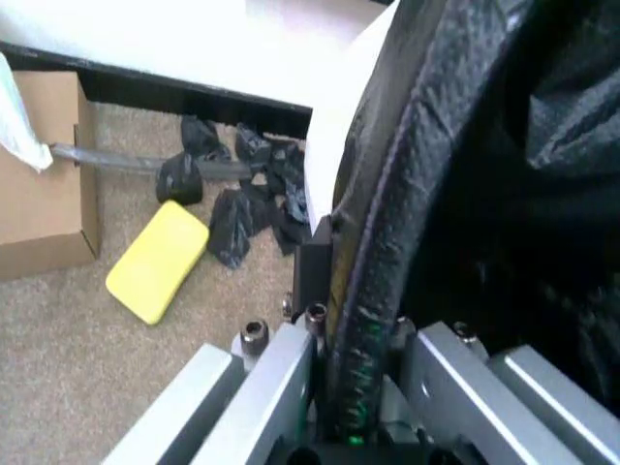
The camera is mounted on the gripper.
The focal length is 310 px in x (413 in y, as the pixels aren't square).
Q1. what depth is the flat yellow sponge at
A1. 15.1 inches

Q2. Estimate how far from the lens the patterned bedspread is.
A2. no patterned bedspread in this image

